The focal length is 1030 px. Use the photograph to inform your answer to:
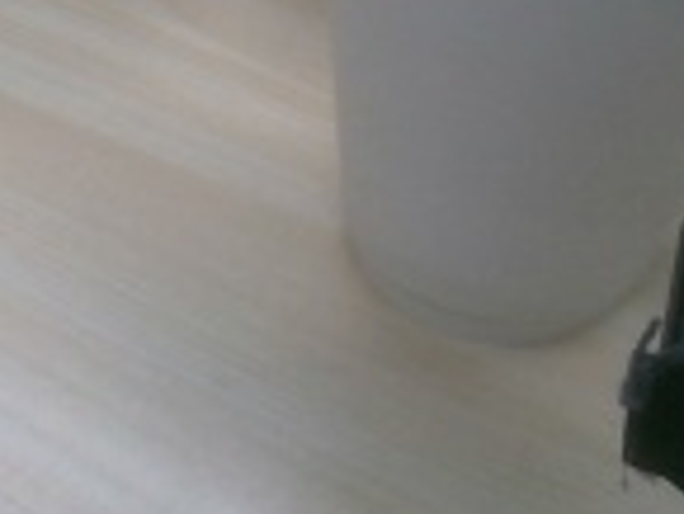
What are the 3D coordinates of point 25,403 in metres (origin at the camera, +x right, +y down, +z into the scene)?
(-0.060, 0.028, 0.190)

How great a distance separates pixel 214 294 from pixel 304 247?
23 millimetres

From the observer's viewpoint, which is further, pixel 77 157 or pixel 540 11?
pixel 77 157

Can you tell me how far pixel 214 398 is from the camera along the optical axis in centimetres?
19.5

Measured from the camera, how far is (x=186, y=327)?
20.6cm

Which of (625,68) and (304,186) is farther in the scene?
(304,186)

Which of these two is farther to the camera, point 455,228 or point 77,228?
point 77,228

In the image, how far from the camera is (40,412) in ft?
0.622

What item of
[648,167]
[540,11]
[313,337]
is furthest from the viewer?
[313,337]

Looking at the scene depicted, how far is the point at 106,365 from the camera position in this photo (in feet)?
0.651

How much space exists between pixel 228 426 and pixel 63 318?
0.142 feet

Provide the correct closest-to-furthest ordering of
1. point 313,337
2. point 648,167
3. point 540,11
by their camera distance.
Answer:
point 540,11
point 648,167
point 313,337

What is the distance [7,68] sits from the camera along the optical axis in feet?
0.866

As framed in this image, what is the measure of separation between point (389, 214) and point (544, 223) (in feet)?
0.092

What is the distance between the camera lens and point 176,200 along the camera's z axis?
23.2cm

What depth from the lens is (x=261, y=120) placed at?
253 millimetres

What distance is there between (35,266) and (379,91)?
88 millimetres

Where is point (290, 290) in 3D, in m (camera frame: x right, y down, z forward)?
(-0.011, 0.007, 0.215)

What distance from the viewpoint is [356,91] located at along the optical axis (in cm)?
18.0

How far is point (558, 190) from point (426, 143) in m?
0.022

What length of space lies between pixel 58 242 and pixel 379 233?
0.237 ft

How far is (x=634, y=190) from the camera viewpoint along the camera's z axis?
0.591 feet

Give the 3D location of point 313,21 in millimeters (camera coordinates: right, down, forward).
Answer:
(-8, -65, 283)
